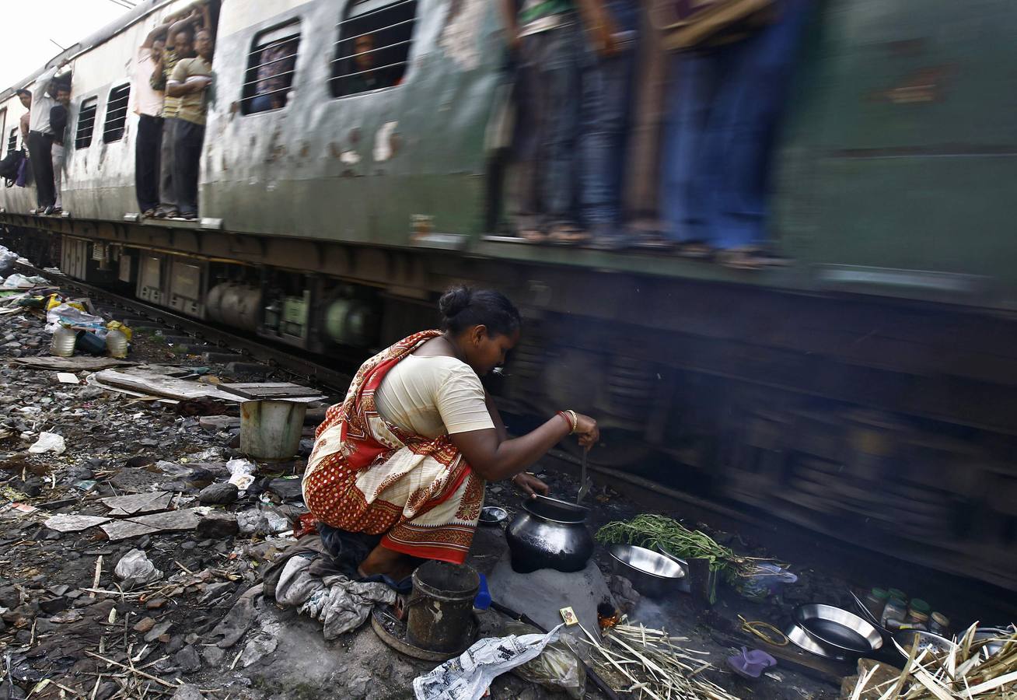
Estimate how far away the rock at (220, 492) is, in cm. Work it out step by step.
Opposite edges: (198, 494), (238, 494)
Real size ≈ 21.0 cm
Apparent size = 238 − 198 = 40 px
Focal length ≈ 640 px
Depth = focal length × real size / apparent size = 640 × 21.0 / 40 = 336.0 cm
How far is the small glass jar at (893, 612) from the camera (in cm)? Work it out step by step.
Opposite edges: (891, 596), (891, 628)
Real size ≈ 13.4 cm
Apparent size = 628 − 596 = 32 px
Depth = focal length × real size / apparent size = 640 × 13.4 / 32 = 268.0 cm
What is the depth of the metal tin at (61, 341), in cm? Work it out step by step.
Opposite edges: (65, 325), (61, 356)
Real size ≈ 30.9 cm
Apparent size = √((65 − 61)² + (356 − 325)²) = 31 px
Depth = focal length × real size / apparent size = 640 × 30.9 / 31 = 637.9 cm
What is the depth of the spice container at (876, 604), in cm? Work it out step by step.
Opposite edges: (881, 588), (874, 618)
Real size ≈ 13.8 cm
Apparent size = √((881 − 874)² + (618 − 588)²) = 31 px
Depth = focal length × real size / apparent size = 640 × 13.8 / 31 = 284.9 cm
